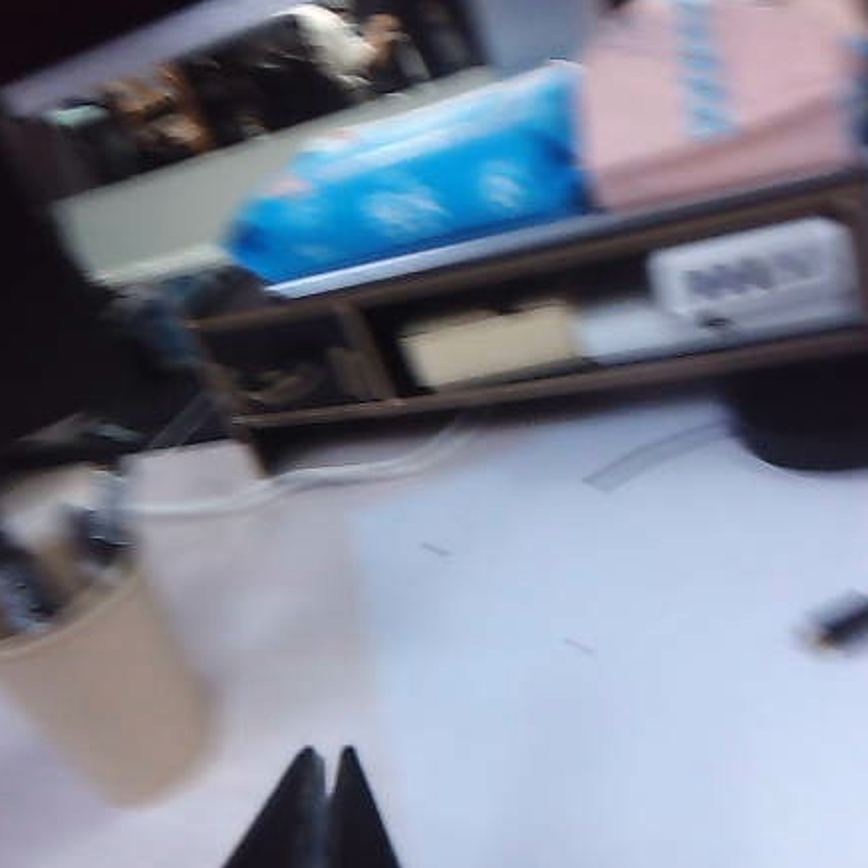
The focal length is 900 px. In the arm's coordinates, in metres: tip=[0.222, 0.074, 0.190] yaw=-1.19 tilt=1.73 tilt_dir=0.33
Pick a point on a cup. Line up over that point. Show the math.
Cup: pixel (92, 680)
Spot straight below the gripper: below the image
Error right in the image ≈ -0.154 m
Error up in the image ≈ 0.190 m
Image right, in the arm's axes = (cos(yaw), sin(yaw)) = (cos(-1.19), sin(-1.19)) = (0.372, -0.928)
Image up, in the arm's axes = (-sin(yaw), cos(yaw)) = (0.928, 0.372)
Move = error right * image right + error up * image up = -0.154 * (0.372, -0.928) + 0.190 * (0.928, 0.372) = (0.119, 0.214) m
Target = tip + move = (0.222, 0.074) + (0.119, 0.214) = (0.341, 0.288) m
Length of the move = sqrt(0.119^2 + 0.214^2) = 0.245 m
Already lined up (within 0.02 m)? 0.245 >= 0.02, so no
